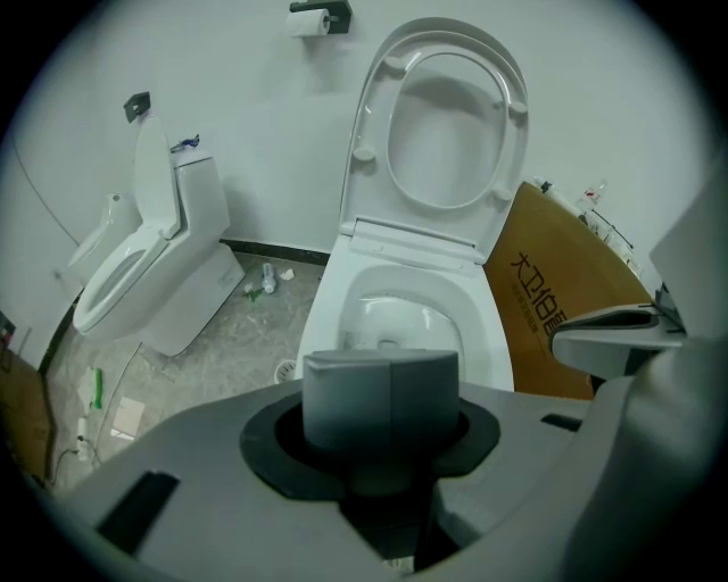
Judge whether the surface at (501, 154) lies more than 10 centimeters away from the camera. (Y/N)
Y.

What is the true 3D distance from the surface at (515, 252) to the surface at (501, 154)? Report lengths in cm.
Around 40.2 centimeters, point to point.

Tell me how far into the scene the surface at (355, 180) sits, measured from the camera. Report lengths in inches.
12.8 inches, roughly.

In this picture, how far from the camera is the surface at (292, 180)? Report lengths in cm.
The surface at (292, 180) sits about 62.2 centimeters away.

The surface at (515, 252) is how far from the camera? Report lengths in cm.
Depth: 49.8 centimeters.

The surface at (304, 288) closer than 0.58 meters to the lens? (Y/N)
N.

